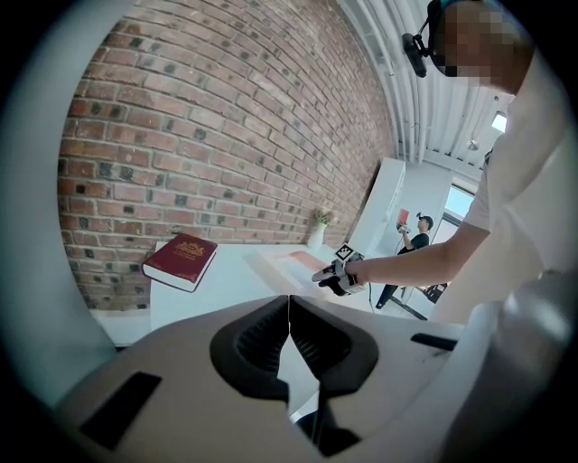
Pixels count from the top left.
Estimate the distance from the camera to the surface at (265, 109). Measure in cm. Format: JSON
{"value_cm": 46.5}
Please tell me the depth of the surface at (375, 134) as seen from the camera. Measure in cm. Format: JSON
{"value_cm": 119.3}
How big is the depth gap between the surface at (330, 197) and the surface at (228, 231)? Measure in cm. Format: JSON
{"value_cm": 47.9}
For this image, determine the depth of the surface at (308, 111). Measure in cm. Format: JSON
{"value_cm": 59.4}
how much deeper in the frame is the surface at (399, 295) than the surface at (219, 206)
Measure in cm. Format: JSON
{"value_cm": 190.6}
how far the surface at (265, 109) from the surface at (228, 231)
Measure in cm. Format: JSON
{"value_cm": 57.3}
